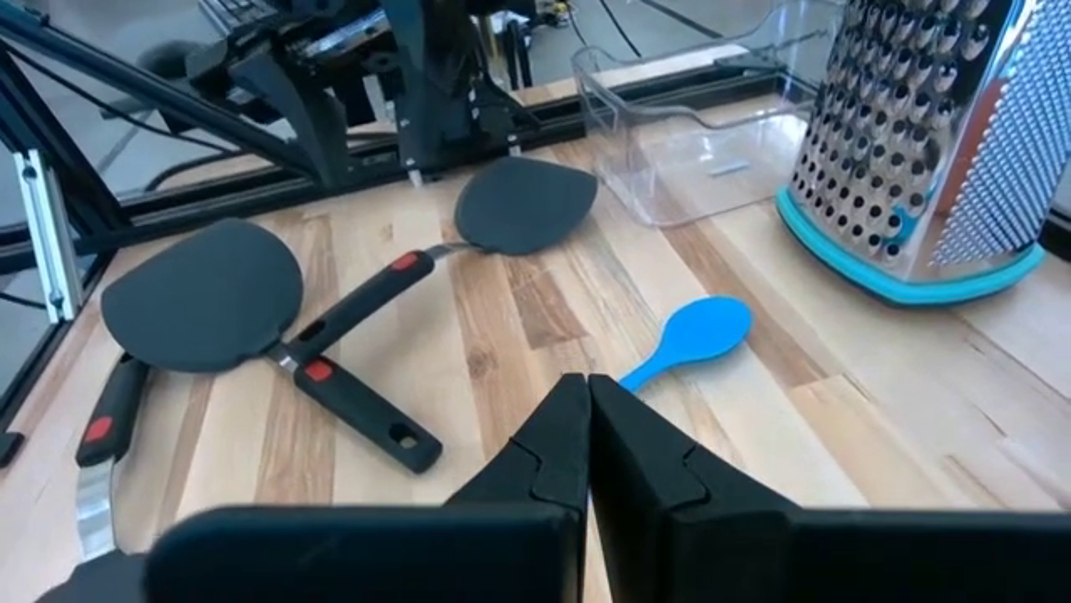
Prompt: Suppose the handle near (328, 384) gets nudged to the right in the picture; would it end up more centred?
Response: Yes.

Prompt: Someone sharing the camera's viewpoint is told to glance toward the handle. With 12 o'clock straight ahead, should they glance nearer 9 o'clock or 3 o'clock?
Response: 9 o'clock.

